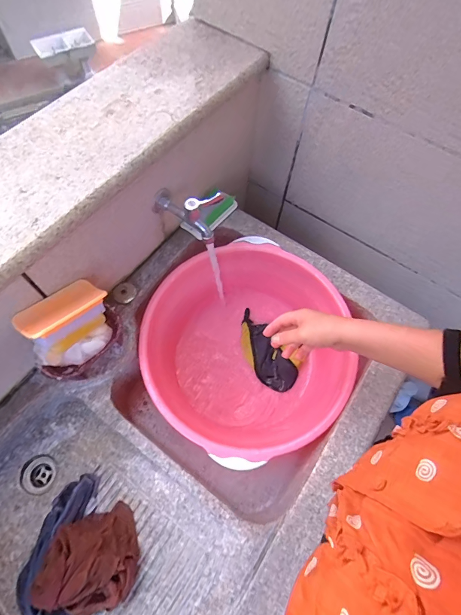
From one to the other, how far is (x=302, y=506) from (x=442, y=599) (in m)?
0.392

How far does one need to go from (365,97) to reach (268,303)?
1.568 feet

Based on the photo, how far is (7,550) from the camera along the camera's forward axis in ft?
1.892

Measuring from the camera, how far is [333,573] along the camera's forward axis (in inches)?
10.12

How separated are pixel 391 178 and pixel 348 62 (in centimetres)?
24.0

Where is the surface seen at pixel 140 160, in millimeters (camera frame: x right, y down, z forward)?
(-141, -229, 533)

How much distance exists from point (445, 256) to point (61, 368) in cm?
84.8

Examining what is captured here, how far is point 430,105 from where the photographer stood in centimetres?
59.3

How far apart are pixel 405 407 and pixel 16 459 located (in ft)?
4.220

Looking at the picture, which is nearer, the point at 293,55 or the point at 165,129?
the point at 165,129

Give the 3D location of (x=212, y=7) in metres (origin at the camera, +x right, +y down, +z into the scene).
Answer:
(-0.036, -0.592, 0.672)

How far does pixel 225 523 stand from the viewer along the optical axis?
0.547 metres

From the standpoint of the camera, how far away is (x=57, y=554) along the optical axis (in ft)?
1.675

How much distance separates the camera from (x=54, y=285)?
548mm

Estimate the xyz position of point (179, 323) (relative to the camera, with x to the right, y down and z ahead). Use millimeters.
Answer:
(-125, 38, 833)

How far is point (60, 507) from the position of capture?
579 mm

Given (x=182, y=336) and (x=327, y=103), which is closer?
(x=327, y=103)

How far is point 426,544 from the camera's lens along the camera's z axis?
0.725 feet

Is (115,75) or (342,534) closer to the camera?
(342,534)

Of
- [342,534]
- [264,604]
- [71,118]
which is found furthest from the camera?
[71,118]

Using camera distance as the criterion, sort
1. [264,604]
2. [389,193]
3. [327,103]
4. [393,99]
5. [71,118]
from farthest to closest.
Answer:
[389,193]
[327,103]
[393,99]
[71,118]
[264,604]

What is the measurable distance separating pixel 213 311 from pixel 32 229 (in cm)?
48.6

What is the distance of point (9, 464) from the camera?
24.79 inches
